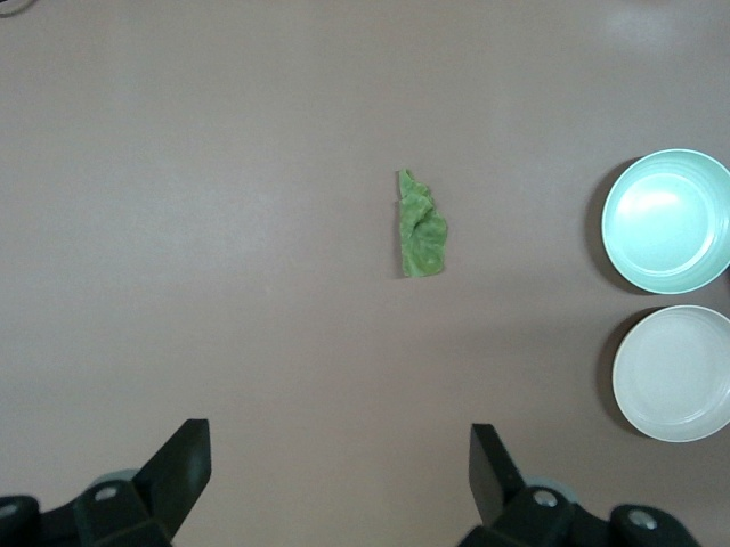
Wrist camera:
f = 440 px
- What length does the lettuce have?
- 12.7 cm
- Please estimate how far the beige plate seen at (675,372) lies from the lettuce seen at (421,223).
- 42.8 cm
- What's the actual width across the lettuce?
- 6.6 cm
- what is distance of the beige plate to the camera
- 63.4 cm
